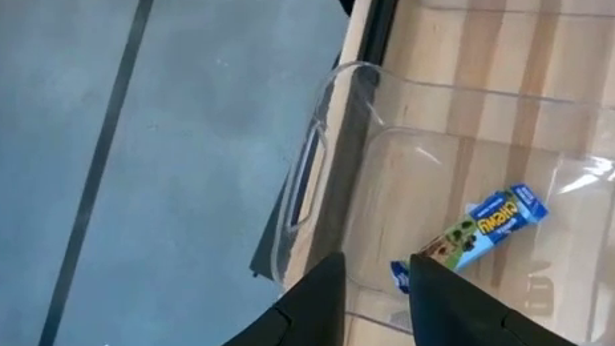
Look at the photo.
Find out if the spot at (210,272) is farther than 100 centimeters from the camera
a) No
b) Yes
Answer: b
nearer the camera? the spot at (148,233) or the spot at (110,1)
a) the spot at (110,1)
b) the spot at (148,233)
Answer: b
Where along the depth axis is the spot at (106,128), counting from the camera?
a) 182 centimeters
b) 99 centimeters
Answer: a
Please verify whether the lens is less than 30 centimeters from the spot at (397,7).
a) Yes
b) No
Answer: b
